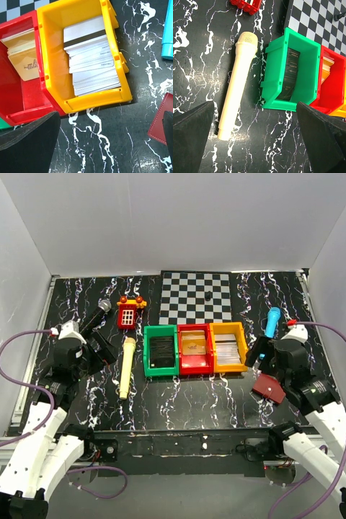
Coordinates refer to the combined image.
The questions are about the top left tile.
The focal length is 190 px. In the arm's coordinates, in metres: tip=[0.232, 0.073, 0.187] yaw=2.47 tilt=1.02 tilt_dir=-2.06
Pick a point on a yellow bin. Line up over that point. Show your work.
Yellow bin: at (98, 100)
Where the gripper would land: (140, 116)
Error right in the picture ≈ -0.063 m
Error up in the picture ≈ 0.026 m
Picture right, in the arm's axes = (cos(yaw), sin(yaw)) = (cos(2.47), sin(2.47)) = (-0.783, 0.622)
Picture up, in the arm's axes = (-sin(yaw), cos(yaw)) = (-0.622, -0.783)
Move = error right × picture right + error up × picture up = -0.063 × (-0.783, 0.622) + 0.026 × (-0.622, -0.783) = (0.033, -0.060) m
Target = tip + move = (0.232, 0.073) + (0.033, -0.060) = (0.265, 0.013) m
Length of the move = √(0.033² + (-0.060)²) = 0.068 m
Lined up to begin with (within 0.02 m)? 0.068 ≥ 0.02, so no
